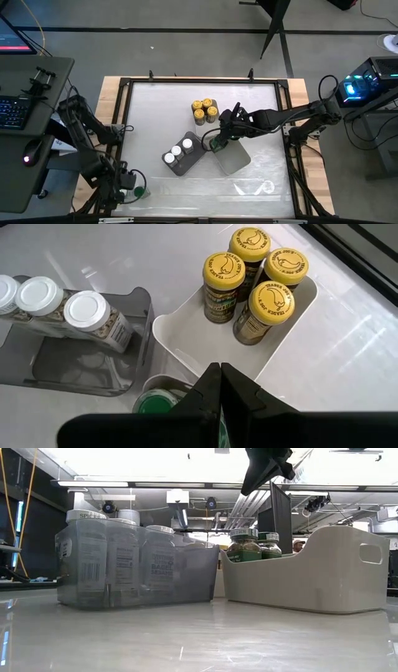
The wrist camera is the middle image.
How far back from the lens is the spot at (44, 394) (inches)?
Roughly 12 inches from the viewpoint.
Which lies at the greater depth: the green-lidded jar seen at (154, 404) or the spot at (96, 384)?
The spot at (96, 384), by depth.
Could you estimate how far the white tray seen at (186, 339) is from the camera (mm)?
321 millimeters, roughly.
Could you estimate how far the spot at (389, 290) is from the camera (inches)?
Looks like 14 inches.
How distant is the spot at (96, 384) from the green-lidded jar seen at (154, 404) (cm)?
I get 16 centimeters.
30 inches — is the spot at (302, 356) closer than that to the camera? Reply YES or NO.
YES.
